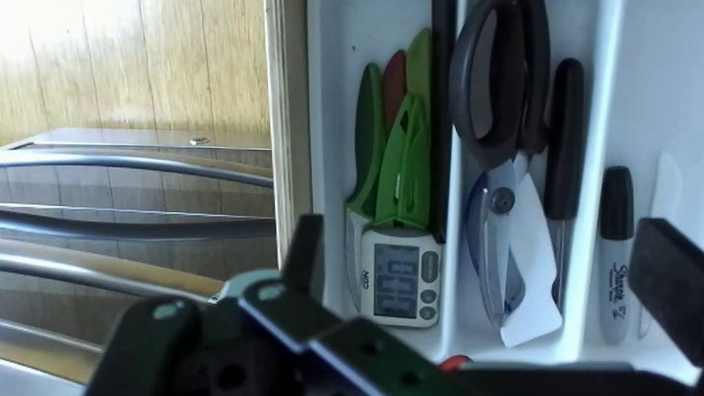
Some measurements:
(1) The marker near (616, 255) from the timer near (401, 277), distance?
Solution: 15.6 cm
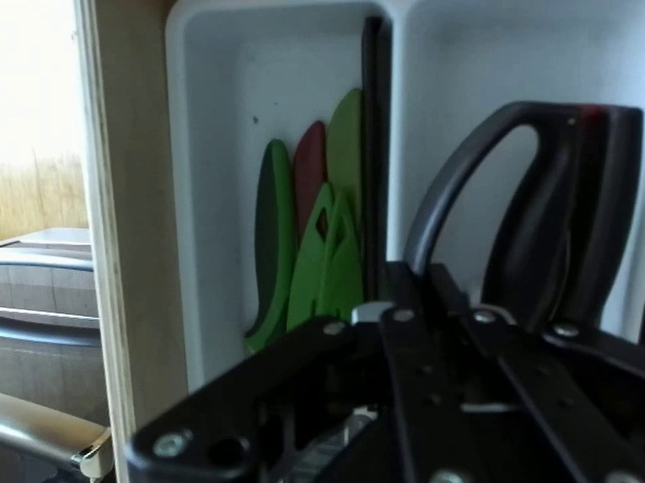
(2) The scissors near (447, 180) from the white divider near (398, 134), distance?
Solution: 4.4 cm
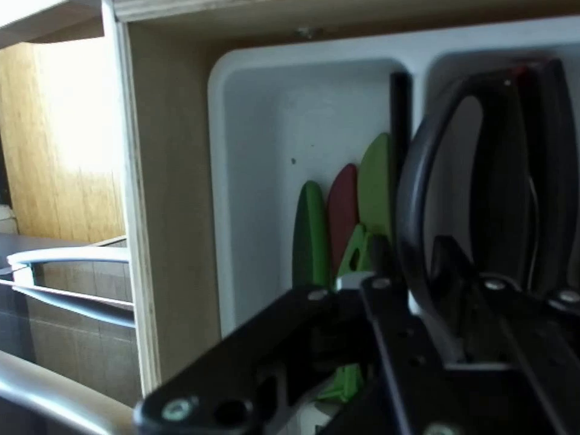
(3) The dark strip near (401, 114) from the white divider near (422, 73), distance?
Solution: 2.0 cm
